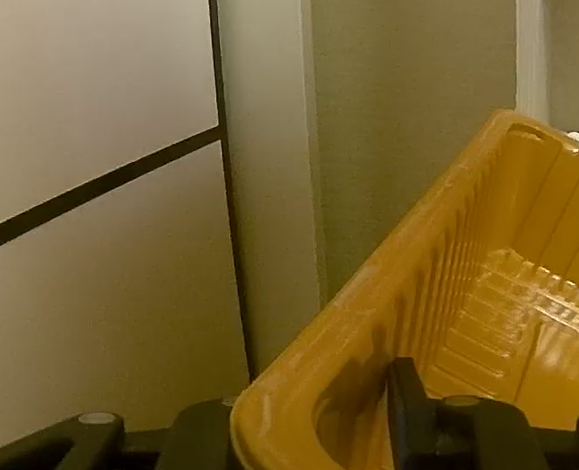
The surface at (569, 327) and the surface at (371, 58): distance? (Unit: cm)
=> A string stretched from the surface at (569, 327) to the surface at (371, 58) would measure 26.0 cm.
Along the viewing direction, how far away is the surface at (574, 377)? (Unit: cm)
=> Along the camera's viewing axis, the surface at (574, 377) is 24.8 cm out.
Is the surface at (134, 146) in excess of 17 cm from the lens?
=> Yes
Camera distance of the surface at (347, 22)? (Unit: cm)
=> In this image, the depth of the surface at (347, 22) is roughly 45.3 cm.
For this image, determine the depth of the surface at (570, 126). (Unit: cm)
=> Seen from the camera, the surface at (570, 126) lies at a depth of 40.0 cm.
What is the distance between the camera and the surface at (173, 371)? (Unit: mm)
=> Along the camera's viewing axis, the surface at (173, 371) is 434 mm out.
